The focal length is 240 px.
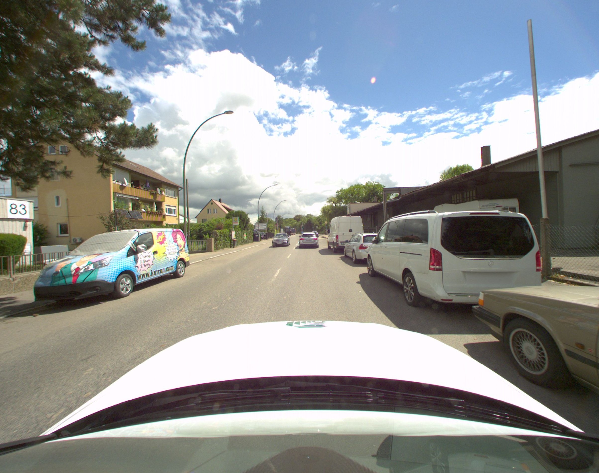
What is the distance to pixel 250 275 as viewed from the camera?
27.8ft

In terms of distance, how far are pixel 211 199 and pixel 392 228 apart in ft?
223

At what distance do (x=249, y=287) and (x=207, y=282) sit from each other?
71.1 inches

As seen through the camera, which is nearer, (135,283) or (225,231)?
(135,283)

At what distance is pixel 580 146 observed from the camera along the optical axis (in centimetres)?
1152

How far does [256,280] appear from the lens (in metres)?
7.59

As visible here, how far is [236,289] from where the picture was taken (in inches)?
259

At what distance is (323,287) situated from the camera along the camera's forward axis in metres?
6.46

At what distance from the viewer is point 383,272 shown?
681 centimetres

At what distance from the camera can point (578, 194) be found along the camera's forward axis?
38.0 ft

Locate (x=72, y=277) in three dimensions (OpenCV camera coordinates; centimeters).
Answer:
(-517, 92, 559)

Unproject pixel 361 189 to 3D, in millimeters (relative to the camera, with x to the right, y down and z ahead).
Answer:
(18944, -14070, 72809)

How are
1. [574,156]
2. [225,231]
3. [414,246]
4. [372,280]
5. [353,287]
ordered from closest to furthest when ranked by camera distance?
[414,246], [353,287], [372,280], [574,156], [225,231]

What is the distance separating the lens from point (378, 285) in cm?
660

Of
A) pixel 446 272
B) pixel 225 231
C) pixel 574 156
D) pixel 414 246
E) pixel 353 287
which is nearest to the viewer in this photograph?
pixel 446 272

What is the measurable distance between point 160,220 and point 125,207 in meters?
6.54

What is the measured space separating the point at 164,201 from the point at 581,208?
40.9 meters

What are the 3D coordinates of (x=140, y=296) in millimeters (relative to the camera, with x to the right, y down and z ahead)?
(-4048, 1512, 6267)

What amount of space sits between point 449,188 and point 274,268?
54.9 feet

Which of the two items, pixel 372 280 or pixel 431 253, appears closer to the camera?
pixel 431 253

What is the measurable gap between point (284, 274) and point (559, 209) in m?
14.2

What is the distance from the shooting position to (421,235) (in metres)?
4.33

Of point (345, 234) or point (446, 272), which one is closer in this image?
point (446, 272)
